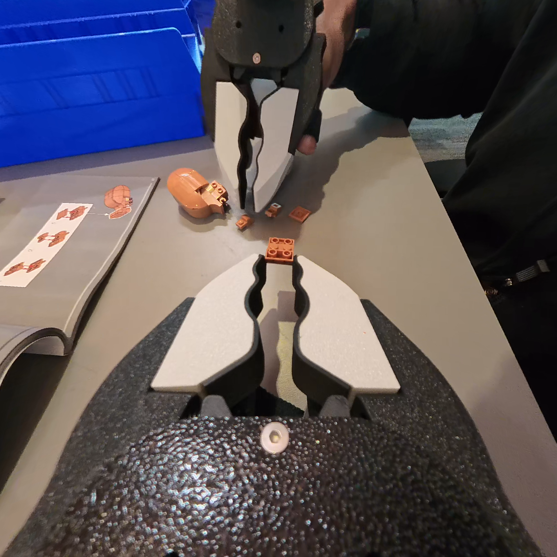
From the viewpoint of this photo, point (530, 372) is 16 centimeters away.
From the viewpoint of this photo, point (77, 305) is 18 centimeters away.
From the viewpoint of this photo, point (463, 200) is 24 centimeters away.
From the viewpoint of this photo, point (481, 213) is 21 centimeters away.
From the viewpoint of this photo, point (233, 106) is 18 centimeters away.
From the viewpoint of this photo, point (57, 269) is 20 centimeters away.
